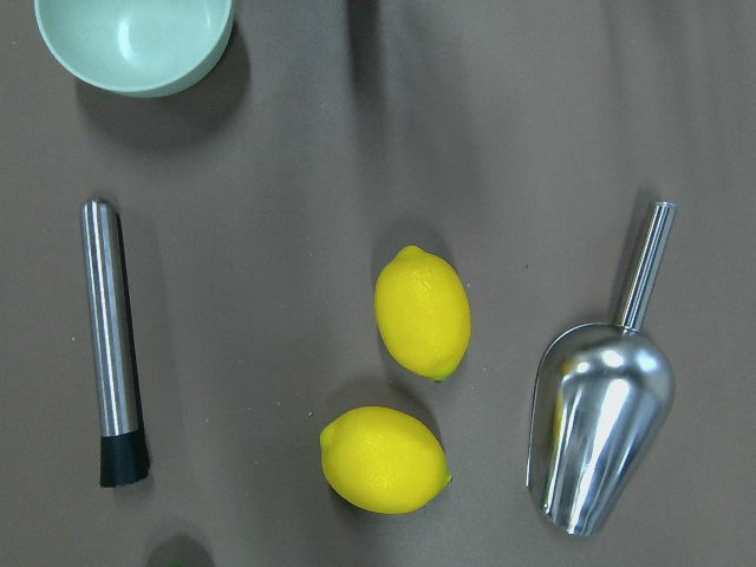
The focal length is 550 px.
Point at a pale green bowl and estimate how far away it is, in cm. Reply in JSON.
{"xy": [135, 47], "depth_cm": 41.4}
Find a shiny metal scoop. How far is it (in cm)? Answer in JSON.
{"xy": [605, 384], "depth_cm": 38.0}
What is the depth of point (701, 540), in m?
0.399
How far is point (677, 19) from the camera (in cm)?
41.7
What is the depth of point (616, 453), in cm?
37.9
